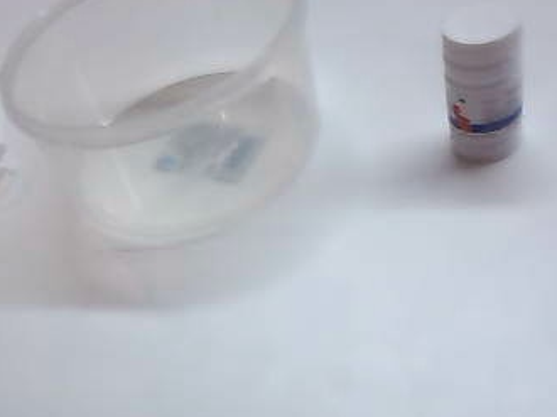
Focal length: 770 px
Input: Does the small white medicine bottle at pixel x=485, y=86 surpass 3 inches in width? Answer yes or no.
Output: no
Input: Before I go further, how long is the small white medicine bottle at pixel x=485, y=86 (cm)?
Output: My estimate is 6.8 centimeters.
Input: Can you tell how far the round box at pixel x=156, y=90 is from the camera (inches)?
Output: It's roughly 18.5 inches from the lens.
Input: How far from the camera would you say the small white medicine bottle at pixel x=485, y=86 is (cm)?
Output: The small white medicine bottle at pixel x=485, y=86 sits about 32.7 centimeters away.
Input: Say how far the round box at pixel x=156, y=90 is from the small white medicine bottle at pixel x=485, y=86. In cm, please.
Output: Approximately 21.6 centimeters.
